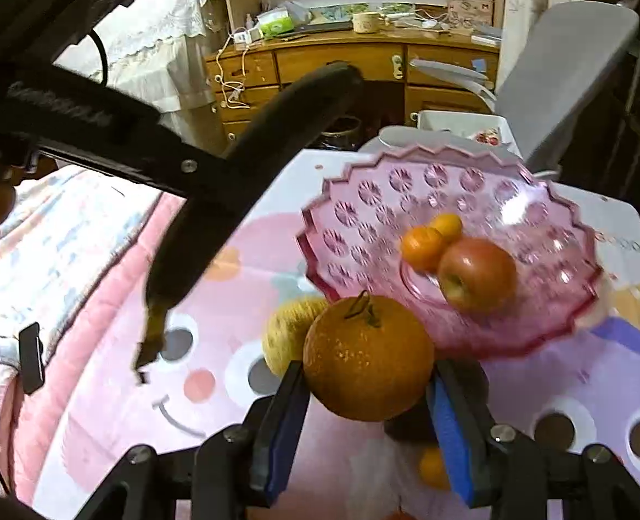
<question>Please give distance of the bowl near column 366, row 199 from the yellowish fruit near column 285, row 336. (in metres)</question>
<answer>0.185 m.</answer>
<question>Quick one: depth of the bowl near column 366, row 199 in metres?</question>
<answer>0.355 m.</answer>
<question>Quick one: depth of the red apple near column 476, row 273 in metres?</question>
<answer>0.244 m.</answer>
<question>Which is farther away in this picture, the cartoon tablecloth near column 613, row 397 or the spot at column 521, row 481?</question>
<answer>The cartoon tablecloth near column 613, row 397.</answer>
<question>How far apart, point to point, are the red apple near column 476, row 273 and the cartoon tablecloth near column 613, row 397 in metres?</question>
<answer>0.178 m.</answer>
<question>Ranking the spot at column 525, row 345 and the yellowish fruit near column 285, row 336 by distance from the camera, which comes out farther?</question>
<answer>The yellowish fruit near column 285, row 336.</answer>
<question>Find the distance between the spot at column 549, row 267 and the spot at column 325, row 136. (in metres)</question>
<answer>1.398 m.</answer>
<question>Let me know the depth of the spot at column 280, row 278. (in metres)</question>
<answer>0.351 m.</answer>
